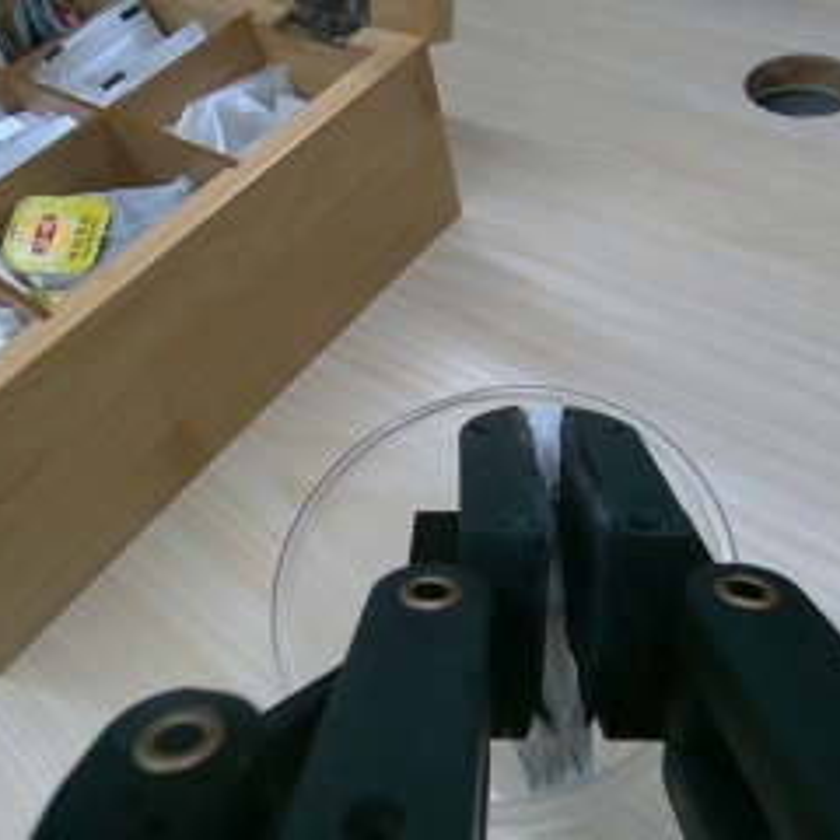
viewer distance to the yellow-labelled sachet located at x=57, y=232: 241 millimetres
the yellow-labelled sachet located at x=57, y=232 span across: 31 millimetres
